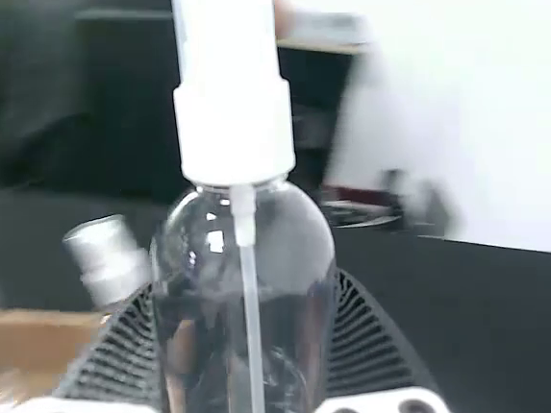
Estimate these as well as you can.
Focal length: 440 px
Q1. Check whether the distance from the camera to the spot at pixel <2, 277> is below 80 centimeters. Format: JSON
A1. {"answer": true}

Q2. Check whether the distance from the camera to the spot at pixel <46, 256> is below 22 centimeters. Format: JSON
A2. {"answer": false}

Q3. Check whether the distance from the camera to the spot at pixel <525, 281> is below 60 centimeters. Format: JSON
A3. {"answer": true}

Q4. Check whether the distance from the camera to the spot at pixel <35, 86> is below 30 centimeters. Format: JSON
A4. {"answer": false}

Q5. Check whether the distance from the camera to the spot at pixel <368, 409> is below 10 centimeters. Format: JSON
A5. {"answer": true}

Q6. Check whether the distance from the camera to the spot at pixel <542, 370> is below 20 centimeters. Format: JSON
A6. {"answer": false}

